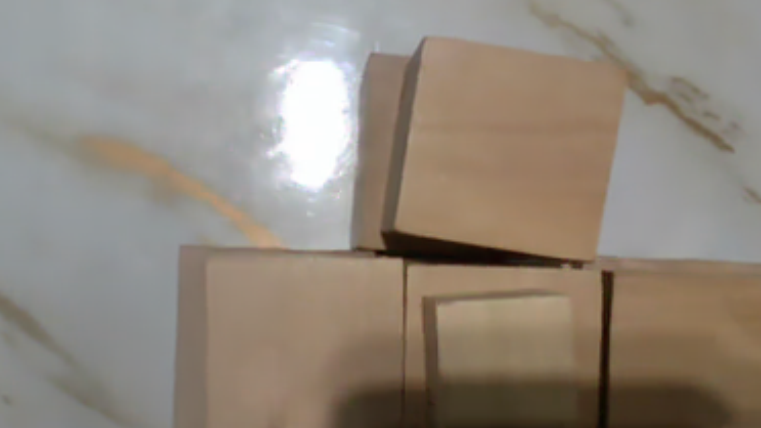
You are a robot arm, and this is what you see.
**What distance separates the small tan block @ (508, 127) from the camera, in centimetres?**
Its depth is about 22.1 cm.

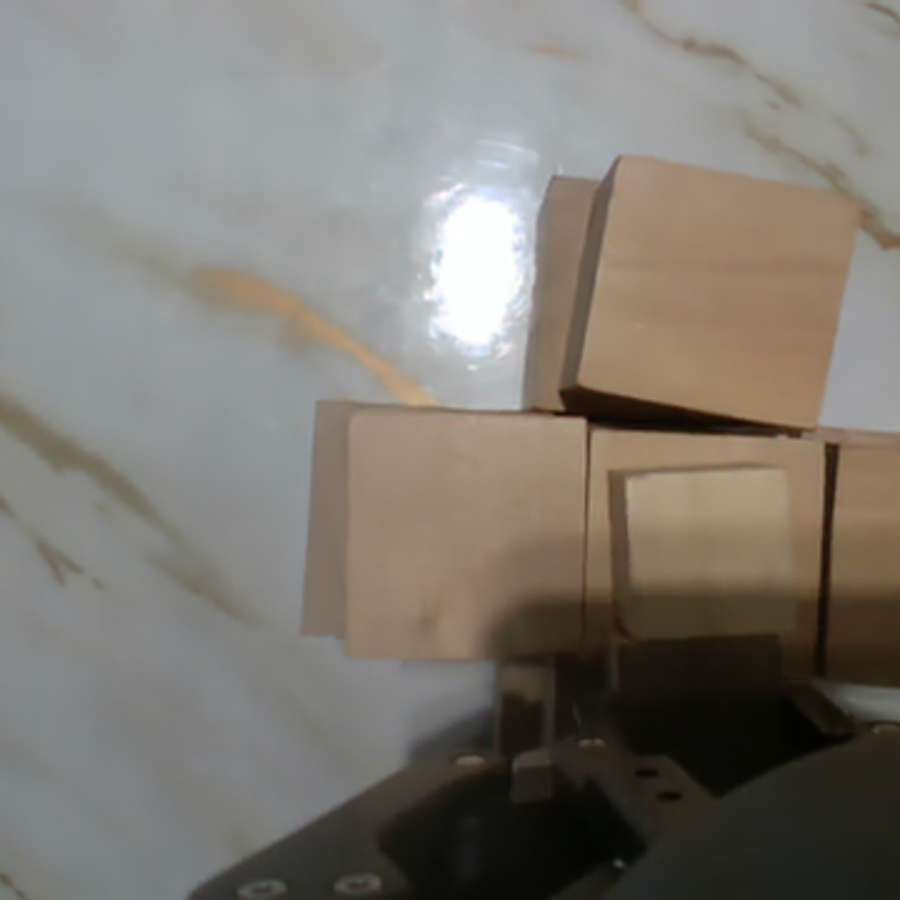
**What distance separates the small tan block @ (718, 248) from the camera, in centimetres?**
Its depth is about 22.5 cm.

